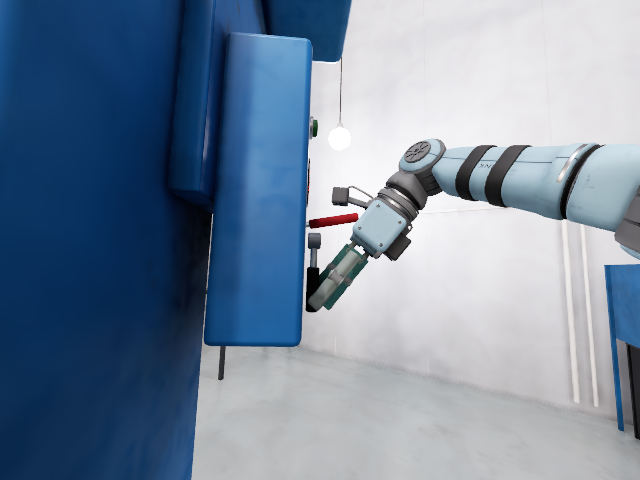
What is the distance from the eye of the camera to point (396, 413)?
6.656 ft

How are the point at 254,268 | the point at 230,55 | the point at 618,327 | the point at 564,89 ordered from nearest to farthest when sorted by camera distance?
the point at 254,268 → the point at 230,55 → the point at 618,327 → the point at 564,89

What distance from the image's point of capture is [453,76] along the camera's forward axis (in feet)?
9.563

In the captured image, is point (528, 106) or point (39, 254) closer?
point (39, 254)

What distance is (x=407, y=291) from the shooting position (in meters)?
2.915

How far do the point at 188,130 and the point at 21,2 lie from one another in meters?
0.119

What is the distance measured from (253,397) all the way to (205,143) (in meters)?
2.547

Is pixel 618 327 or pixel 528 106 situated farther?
pixel 528 106

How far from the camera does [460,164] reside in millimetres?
273

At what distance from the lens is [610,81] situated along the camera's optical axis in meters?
2.246

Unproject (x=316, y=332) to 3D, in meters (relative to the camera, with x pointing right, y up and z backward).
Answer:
(-0.050, -1.332, -3.450)

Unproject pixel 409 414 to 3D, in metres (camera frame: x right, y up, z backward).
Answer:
(0.755, -1.471, -2.021)

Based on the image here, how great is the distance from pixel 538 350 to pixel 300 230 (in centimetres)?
312.4

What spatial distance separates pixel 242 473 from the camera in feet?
4.615

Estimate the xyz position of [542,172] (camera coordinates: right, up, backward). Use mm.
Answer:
(193, 59, -208)

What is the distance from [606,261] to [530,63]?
7.019ft

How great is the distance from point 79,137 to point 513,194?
1.096 feet

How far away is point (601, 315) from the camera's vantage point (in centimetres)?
212.0

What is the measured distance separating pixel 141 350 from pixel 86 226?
11.2cm

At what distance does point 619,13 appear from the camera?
2264mm

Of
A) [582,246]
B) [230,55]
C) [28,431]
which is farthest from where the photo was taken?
[582,246]

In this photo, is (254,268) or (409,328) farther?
(409,328)

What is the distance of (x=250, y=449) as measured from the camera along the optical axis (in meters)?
1.589
